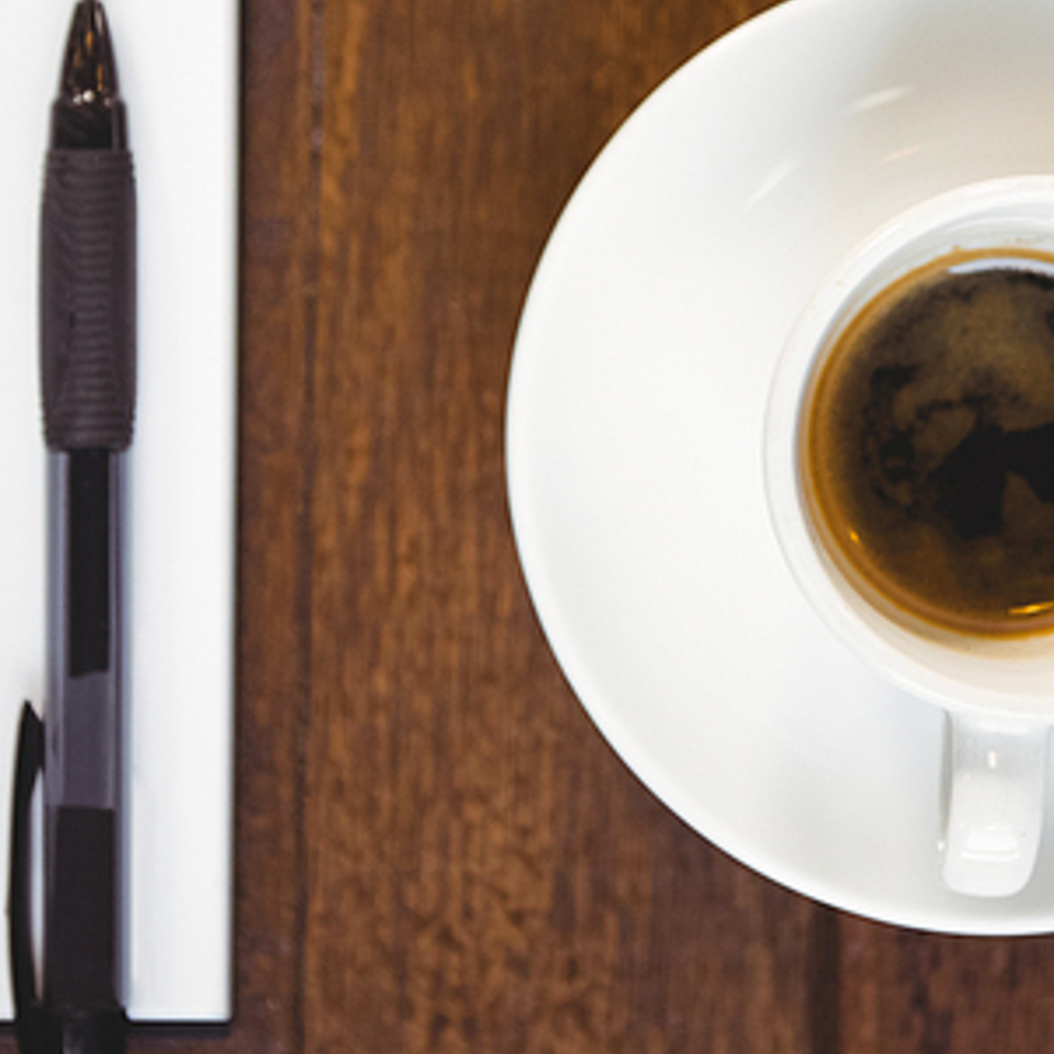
Along its longest axis, how long is the rubber pen grip, in cm? Roughly is fine. Number only. Answer: 4
width of the rubber pen grip, in cm? Roughly is fine. Number only. Answer: 1
Tell me how far into the scene the white saucer sits, measured from the camera. Give it in cm. Roughly is fine. Number only. Answer: 29
